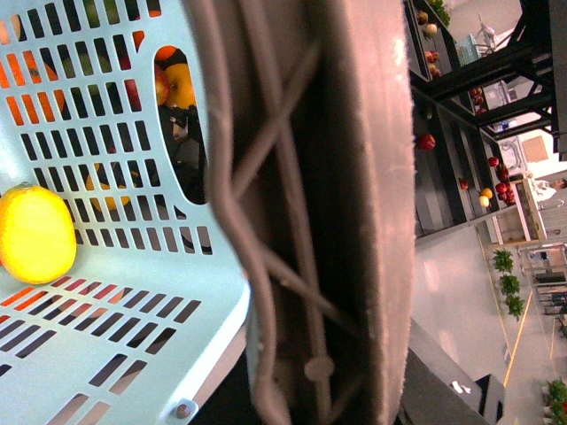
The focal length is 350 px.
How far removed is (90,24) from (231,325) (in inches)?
8.57

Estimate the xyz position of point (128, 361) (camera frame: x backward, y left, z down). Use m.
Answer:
(-0.213, 0.094, 0.088)

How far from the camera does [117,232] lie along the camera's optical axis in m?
0.30

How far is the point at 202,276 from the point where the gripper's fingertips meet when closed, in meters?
0.19

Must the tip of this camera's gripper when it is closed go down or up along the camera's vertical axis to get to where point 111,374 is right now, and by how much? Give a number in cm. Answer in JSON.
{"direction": "down", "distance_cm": 7.3}

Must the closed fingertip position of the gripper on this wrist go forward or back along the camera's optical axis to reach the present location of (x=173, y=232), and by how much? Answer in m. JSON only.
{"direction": "forward", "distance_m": 0.183}

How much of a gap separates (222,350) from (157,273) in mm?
98

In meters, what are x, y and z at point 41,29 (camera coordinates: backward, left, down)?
(-0.247, 0.170, -0.132)

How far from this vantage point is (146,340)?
0.23 metres

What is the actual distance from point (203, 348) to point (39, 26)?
24.8 cm

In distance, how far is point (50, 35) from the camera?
0.787 feet

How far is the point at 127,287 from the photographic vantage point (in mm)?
280

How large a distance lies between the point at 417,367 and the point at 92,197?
0.28 metres

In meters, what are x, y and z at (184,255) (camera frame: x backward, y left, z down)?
(-0.287, 0.079, 0.031)

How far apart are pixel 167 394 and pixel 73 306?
0.414 ft

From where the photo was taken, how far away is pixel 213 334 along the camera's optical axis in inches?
8.73

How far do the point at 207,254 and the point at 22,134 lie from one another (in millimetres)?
184

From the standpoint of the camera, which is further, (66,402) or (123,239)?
(123,239)

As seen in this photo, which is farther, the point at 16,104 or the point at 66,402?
the point at 16,104

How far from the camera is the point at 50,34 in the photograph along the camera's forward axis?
0.24 metres

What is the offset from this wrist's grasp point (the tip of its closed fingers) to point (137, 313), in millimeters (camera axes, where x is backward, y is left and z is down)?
(-149, 112, 48)

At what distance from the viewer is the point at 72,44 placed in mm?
234

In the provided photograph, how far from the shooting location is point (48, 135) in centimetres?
27.4

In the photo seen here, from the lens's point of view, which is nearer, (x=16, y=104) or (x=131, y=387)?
(x=131, y=387)

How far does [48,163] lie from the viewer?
28.5 cm
